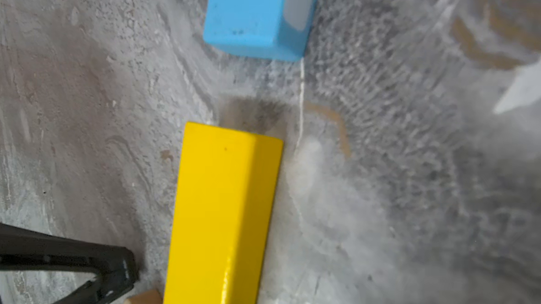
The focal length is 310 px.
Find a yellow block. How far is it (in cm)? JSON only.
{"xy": [228, 175], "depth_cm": 8.0}
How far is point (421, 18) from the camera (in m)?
0.067
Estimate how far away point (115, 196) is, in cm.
15.5
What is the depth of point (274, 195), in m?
0.093
